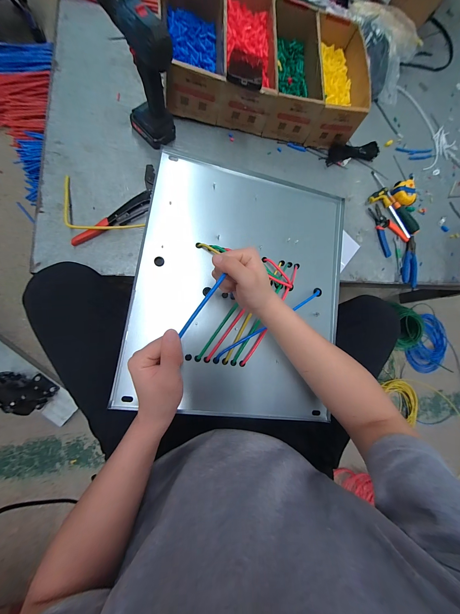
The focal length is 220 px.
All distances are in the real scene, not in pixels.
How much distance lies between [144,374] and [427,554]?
13.34 inches

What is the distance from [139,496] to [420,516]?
1.156 feet

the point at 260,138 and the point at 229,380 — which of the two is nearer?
the point at 229,380

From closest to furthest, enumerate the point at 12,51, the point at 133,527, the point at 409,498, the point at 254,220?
the point at 409,498
the point at 133,527
the point at 254,220
the point at 12,51

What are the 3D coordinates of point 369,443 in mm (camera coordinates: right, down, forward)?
(209, 204, 335)

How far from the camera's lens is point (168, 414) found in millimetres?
298

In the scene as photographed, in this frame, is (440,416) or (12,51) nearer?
(12,51)

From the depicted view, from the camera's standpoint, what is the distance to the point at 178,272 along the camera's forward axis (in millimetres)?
449

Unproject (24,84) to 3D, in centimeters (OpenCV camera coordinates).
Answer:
(-79.0, -85.4, 85.7)

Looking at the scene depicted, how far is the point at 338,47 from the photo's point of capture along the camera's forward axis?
661mm

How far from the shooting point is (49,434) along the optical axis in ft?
2.46

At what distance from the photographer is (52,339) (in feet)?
1.29

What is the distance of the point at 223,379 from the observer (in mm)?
439

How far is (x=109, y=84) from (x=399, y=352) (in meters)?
1.52

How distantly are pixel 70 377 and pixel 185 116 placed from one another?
0.66 meters

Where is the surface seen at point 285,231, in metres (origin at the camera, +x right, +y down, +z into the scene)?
(0.124, -0.171, 0.503)

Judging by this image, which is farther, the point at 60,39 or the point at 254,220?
the point at 60,39

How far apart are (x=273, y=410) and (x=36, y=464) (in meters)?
0.83

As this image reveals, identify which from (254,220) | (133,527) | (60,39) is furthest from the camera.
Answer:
(60,39)

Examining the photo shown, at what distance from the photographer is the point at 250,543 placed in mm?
237

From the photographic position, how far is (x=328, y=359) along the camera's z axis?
0.36 meters

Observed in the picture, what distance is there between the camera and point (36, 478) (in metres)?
0.73

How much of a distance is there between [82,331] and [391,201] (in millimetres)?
903
